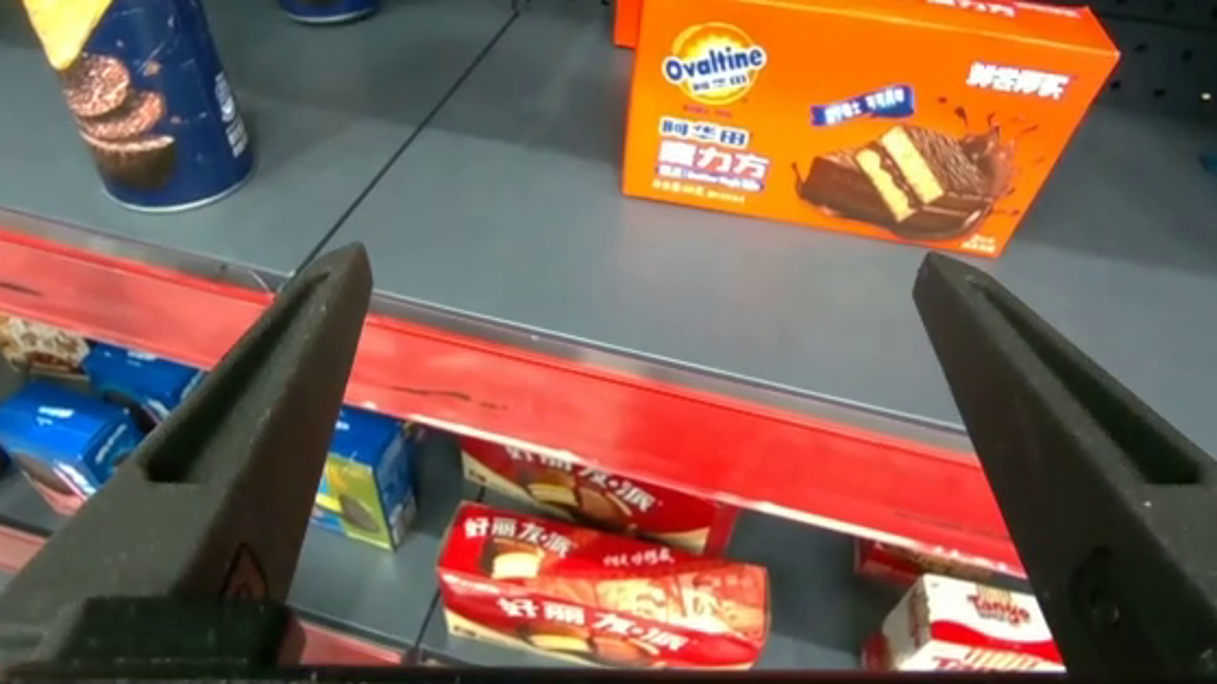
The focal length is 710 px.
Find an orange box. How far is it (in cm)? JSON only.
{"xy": [854, 107], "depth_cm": 27.5}
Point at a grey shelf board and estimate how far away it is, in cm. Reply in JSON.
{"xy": [754, 306], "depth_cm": 28.1}
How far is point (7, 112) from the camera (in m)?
0.360
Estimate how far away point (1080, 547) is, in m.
0.081
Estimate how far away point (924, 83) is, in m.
0.263
